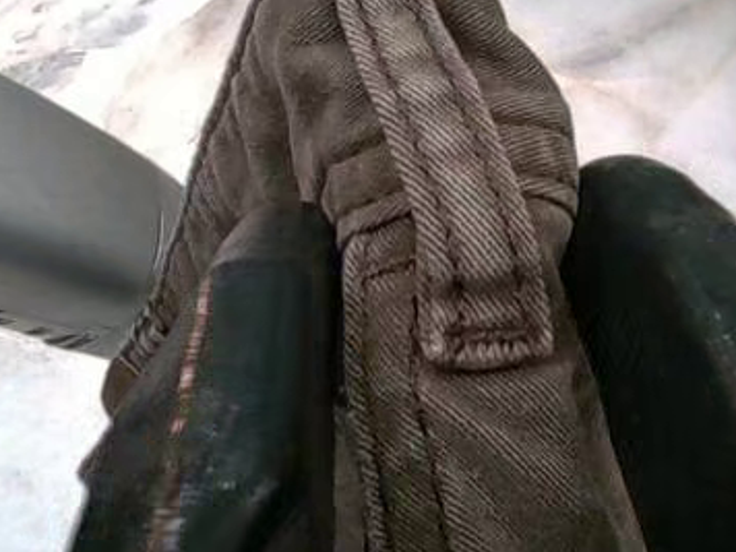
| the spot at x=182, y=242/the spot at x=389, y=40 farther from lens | The spot at x=182, y=242. |
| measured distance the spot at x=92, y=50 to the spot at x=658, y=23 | 84 centimetres. |
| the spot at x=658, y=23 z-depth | 113 centimetres. |
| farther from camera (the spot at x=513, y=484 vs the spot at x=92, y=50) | The spot at x=92, y=50. |
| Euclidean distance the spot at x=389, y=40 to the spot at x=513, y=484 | 5 centimetres. |
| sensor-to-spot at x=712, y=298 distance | 7 centimetres. |
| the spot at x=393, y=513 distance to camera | 8 centimetres. |
